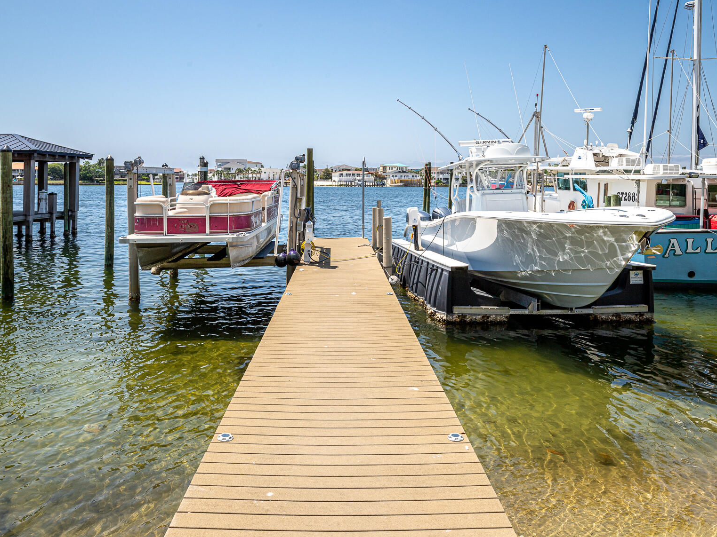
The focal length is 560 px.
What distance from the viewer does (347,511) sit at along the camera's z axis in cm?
372

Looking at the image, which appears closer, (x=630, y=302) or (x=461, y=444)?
(x=461, y=444)

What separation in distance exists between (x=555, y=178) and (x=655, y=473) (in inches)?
622

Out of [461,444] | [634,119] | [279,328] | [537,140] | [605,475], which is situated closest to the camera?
[461,444]

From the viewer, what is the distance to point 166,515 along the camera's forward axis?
4.83m

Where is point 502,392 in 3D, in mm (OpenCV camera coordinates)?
(2031, 1765, 7975)

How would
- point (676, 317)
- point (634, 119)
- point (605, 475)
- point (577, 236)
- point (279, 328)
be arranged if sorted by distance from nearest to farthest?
point (605, 475) → point (279, 328) → point (577, 236) → point (676, 317) → point (634, 119)

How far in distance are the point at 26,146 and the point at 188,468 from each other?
819 inches

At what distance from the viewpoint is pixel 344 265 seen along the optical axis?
42.4 ft

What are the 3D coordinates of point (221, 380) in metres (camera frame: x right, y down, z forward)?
(-2.02, 1.65, 8.15)

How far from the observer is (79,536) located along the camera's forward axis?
4.50 m

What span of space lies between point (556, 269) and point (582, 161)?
10895mm

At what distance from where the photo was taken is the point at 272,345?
714 centimetres

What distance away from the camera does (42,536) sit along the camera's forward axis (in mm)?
4502

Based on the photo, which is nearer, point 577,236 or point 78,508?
point 78,508

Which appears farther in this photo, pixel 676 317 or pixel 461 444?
pixel 676 317

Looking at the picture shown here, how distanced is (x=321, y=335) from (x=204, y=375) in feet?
6.73

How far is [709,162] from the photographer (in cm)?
1674

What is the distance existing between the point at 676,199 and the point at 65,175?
24693mm

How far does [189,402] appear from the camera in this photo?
7288 millimetres

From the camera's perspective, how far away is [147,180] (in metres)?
16.2

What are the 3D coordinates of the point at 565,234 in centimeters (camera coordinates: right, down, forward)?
(368, -61, 1004)

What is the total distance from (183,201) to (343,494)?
8068 millimetres
